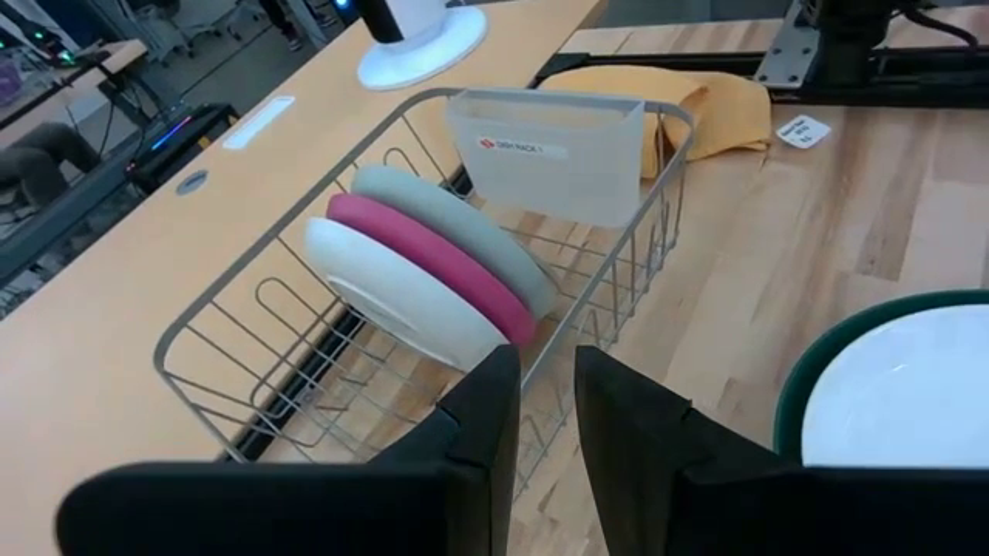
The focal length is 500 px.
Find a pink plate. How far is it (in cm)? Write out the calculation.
Position in the image: (356, 210)
Opposite edges: (338, 195), (534, 329)
Apparent size = sqrt((534 - 338)^2 + (329 - 195)^2) = 237 px
True size ≈ 17.1 cm
Depth = focal length * true size / apparent size = 500 * 17.1 / 237 = 36.1 cm
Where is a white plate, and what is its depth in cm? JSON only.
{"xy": [898, 403], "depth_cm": 31.1}
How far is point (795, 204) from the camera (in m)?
0.464
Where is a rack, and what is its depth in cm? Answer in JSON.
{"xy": [303, 386], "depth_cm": 51.8}
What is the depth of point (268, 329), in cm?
60.7
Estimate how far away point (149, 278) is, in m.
0.816
